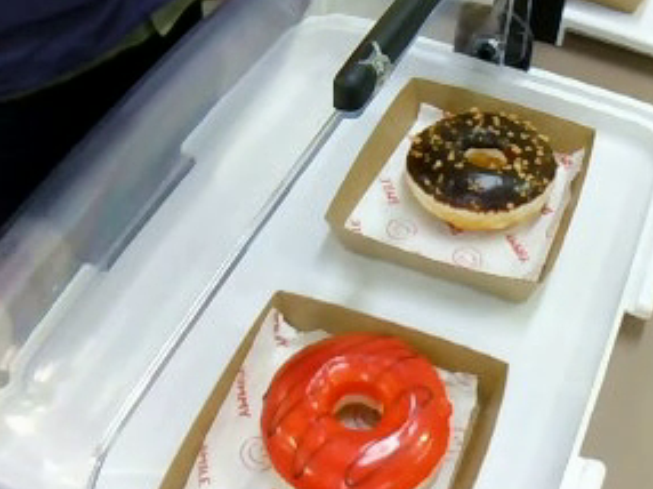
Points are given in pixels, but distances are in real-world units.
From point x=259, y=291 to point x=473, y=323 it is 0.12 m.
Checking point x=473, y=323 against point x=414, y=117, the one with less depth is point x=473, y=323.
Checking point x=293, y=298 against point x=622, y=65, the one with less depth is point x=293, y=298.
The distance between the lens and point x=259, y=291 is 0.48 m.
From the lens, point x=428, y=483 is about 0.39 m away.
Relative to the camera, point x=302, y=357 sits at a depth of 0.40 m.
